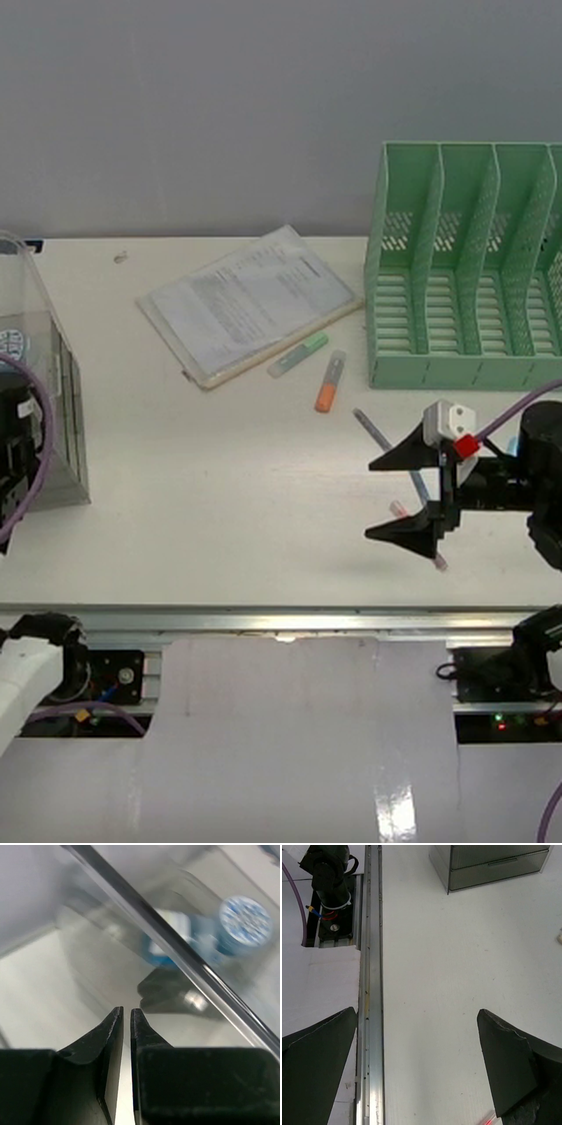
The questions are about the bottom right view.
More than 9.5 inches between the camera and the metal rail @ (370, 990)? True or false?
True

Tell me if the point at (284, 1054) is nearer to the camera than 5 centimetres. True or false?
False

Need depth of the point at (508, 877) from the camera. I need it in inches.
Its depth is about 22 inches.

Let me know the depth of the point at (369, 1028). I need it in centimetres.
Estimated at 38 centimetres.

